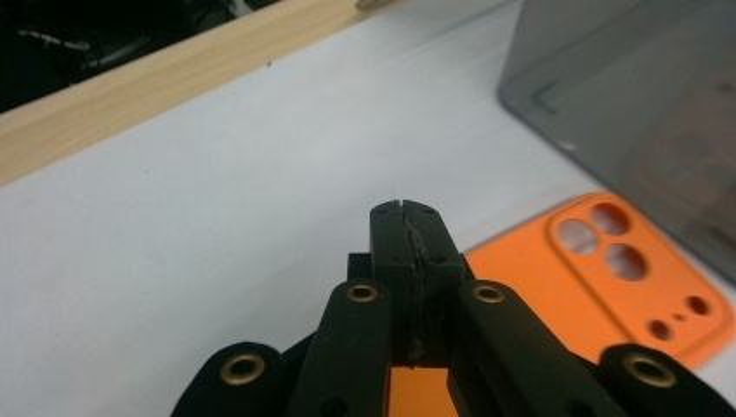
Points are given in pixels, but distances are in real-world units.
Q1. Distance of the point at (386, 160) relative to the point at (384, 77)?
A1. Straight line: 6.6 cm.

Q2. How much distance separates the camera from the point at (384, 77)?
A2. Roughly 23.6 cm.

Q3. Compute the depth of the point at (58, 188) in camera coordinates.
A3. The point at (58, 188) sits about 20.0 cm away.

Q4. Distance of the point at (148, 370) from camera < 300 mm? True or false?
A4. True.

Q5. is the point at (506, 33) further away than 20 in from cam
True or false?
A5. False.

